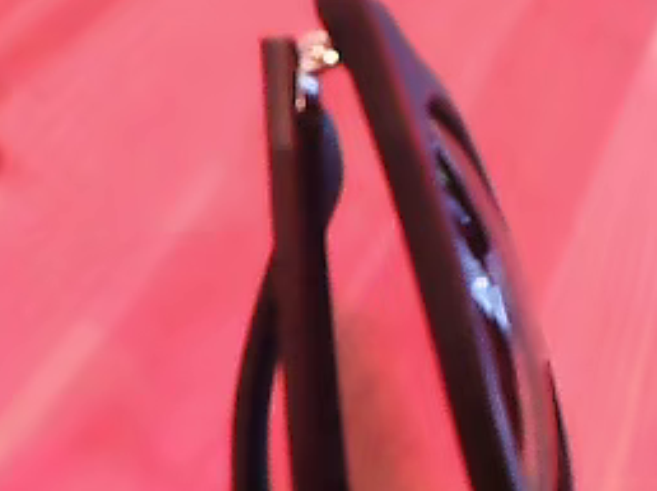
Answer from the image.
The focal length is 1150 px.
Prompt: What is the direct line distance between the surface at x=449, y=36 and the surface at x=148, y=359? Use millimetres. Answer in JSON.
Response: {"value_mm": 172}

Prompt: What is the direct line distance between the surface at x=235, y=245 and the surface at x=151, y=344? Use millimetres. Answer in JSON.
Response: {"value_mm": 39}

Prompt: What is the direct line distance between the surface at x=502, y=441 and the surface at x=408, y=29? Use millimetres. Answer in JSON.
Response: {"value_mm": 288}

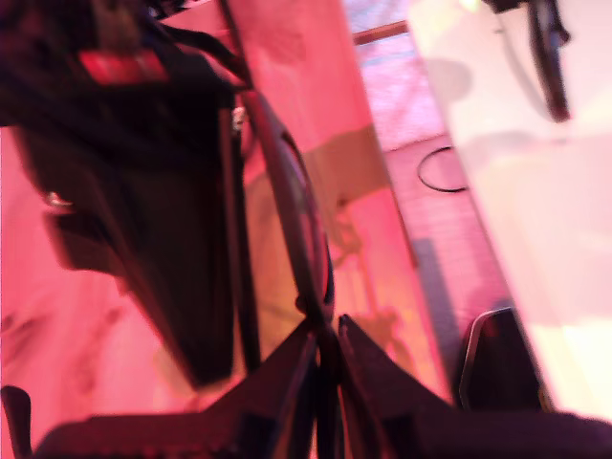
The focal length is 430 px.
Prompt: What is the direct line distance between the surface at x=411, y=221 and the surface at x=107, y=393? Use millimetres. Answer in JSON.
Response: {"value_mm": 817}

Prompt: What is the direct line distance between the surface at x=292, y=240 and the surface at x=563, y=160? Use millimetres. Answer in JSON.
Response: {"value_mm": 210}

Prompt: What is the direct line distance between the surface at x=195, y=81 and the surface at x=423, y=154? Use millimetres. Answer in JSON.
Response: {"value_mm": 999}

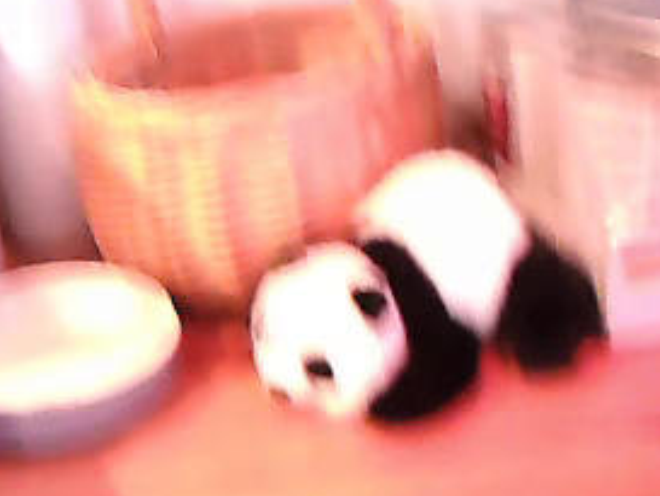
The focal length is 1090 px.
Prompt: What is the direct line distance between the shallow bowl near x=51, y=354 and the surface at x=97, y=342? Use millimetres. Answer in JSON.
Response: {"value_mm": 22}

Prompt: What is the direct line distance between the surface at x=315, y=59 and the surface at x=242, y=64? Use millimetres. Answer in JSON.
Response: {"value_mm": 44}

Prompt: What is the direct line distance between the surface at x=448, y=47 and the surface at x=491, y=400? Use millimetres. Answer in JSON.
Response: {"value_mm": 281}

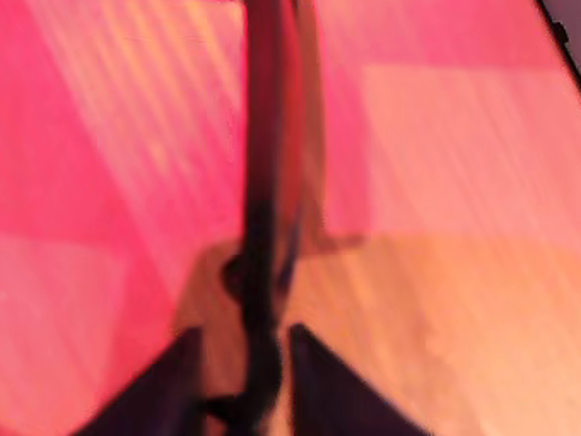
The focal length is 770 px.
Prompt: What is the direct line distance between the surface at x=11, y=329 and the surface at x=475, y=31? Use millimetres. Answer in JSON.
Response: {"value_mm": 106}

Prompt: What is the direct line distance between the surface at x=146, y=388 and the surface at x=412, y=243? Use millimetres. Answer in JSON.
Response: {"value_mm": 62}

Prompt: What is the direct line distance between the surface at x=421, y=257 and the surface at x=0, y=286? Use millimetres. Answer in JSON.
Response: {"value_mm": 83}

